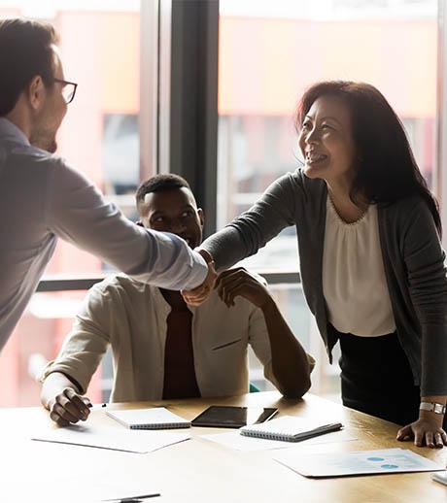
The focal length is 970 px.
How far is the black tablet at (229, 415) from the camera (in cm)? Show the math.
Edge pixels: (191, 424), (278, 411)
Real span ~ 23.8 cm
Span in the image = sqrt((278 - 191)**2 + (424 - 411)**2) = 88 px
Distance from the camera = focal length * real span / span in the image = 970 * 23.8 / 88 = 262.3 cm
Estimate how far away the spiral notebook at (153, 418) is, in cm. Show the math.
Edge pixels: (111, 418), (184, 418)
Real span ~ 19.3 cm
Span in the image = 184 - 111 = 73 px
Distance from the camera = focal length * real span / span in the image = 970 * 19.3 / 73 = 256.5 cm
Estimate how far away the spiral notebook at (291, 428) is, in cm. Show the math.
Edge pixels: (240, 433), (342, 424)
Real span ~ 26.0 cm
Span in the image = sqrt((342 - 240)**2 + (433 - 424)**2) = 102 px
Distance from the camera = focal length * real span / span in the image = 970 * 26.0 / 102 = 247.3 cm
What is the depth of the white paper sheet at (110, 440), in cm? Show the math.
Edge pixels: (31, 434), (179, 442)
Real span ~ 36.7 cm
Span in the image = sqrt((179 - 31)**2 + (442 - 434)**2) = 148 px
Distance from the camera = focal length * real span / span in the image = 970 * 36.7 / 148 = 240.5 cm
